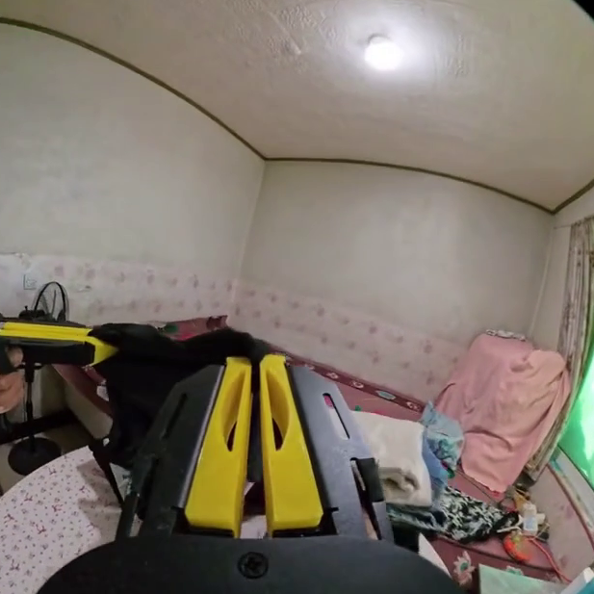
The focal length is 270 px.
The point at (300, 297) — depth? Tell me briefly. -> About 2.69 meters from the camera.
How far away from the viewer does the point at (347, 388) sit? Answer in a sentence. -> That's 2.11 meters.
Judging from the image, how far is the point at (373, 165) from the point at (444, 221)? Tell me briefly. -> Best guess: 0.83 meters.
